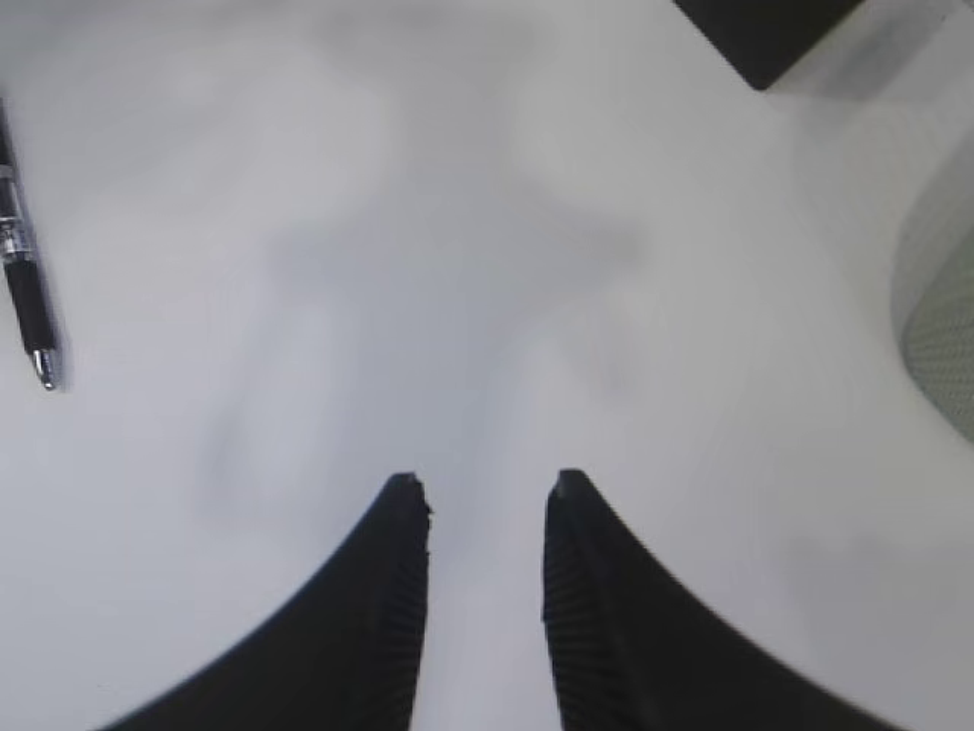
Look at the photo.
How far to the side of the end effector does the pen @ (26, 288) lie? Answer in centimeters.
Left: 18.4cm.
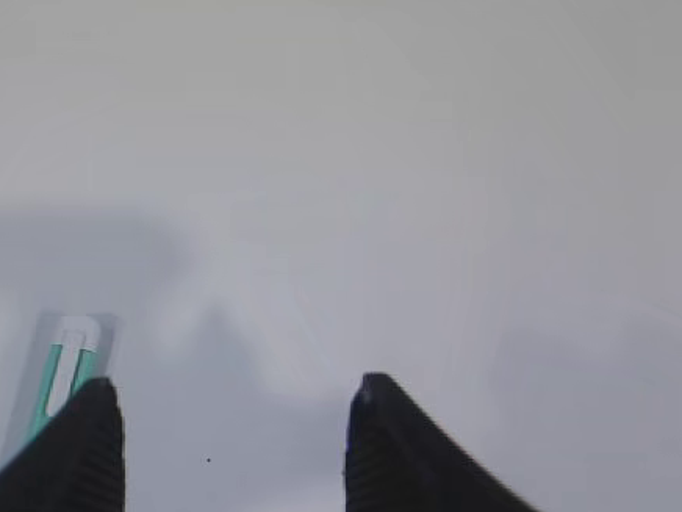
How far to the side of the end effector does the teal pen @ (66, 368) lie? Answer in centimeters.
Left: 5.5cm.
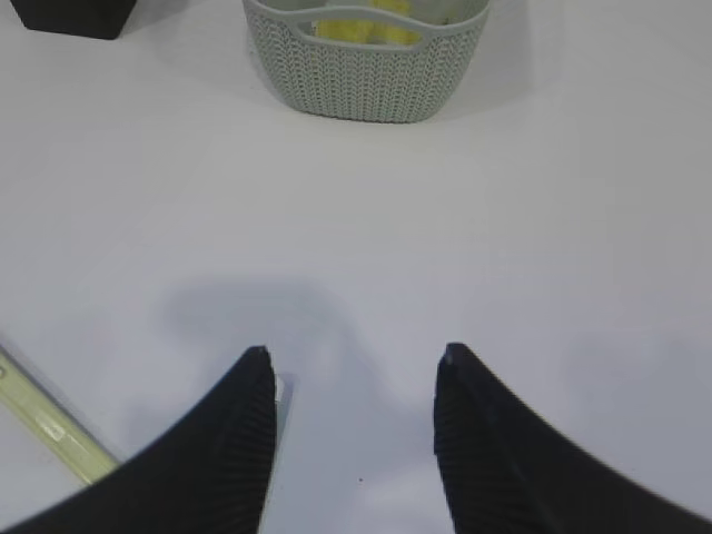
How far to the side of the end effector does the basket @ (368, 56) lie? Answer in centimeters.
Right: 1.4cm.
